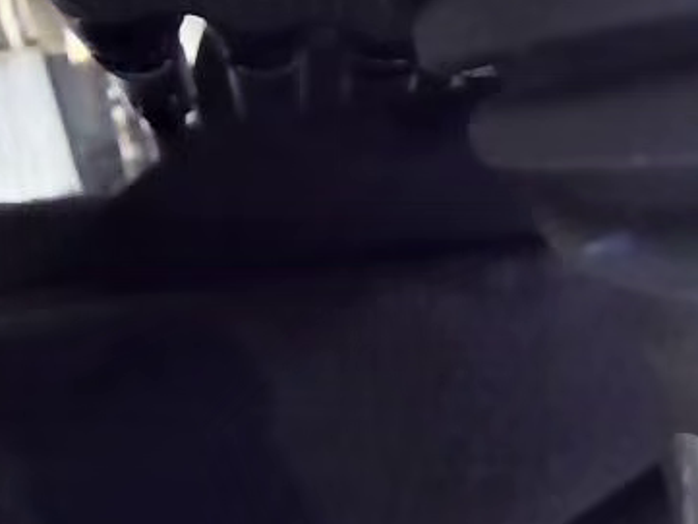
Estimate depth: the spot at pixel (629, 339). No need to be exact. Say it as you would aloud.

eight centimetres

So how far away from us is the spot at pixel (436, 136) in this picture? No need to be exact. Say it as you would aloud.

nine centimetres

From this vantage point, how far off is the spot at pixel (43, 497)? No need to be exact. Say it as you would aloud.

six centimetres

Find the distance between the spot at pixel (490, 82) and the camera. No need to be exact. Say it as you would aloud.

seven centimetres

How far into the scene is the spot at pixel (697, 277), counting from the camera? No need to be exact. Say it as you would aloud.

seven centimetres

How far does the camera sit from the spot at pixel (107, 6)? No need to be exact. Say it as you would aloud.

eight centimetres

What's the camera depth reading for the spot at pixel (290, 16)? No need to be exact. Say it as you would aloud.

eight centimetres

